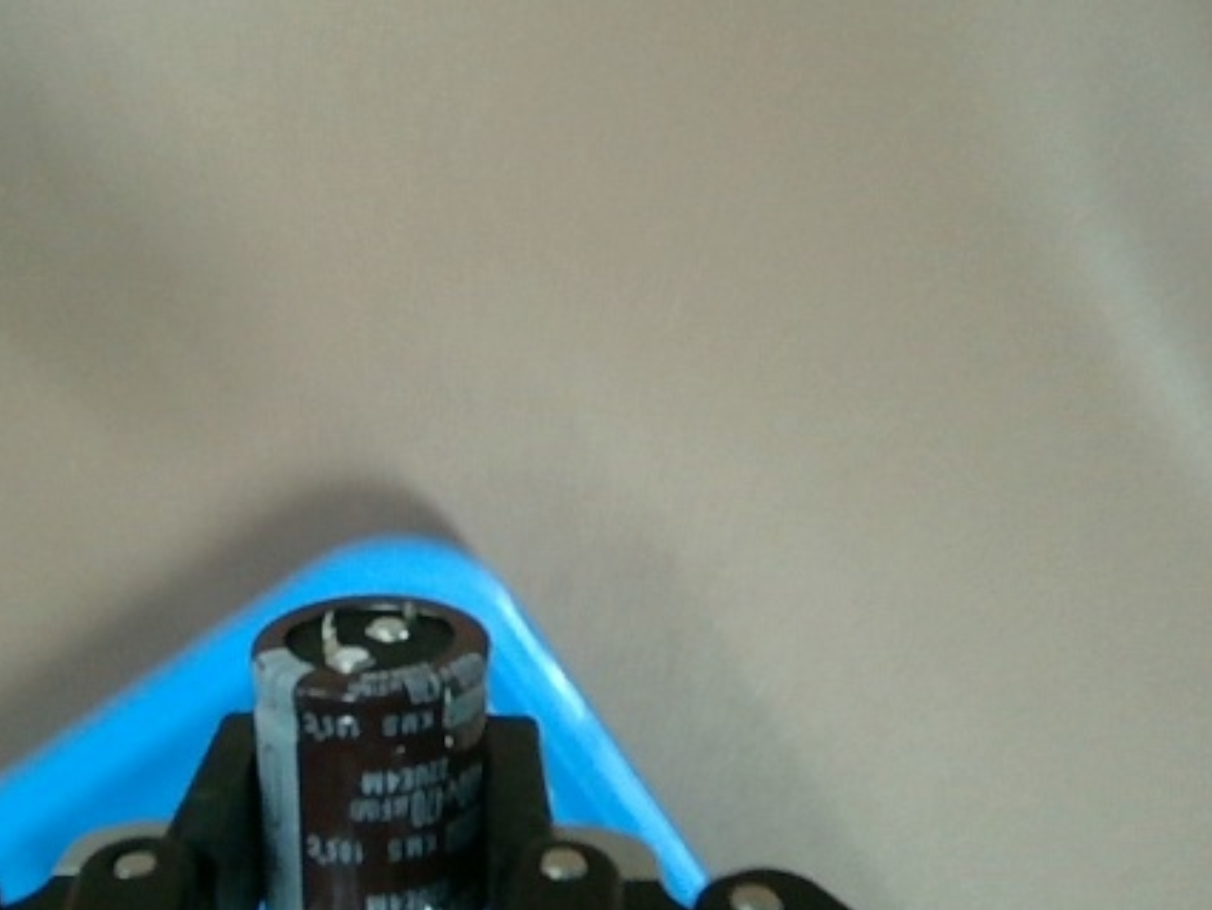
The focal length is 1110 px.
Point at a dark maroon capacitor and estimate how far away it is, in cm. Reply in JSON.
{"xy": [369, 714], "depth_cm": 12.7}
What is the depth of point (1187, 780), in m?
0.351
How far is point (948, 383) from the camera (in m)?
0.322
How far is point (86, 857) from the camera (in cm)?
12.5
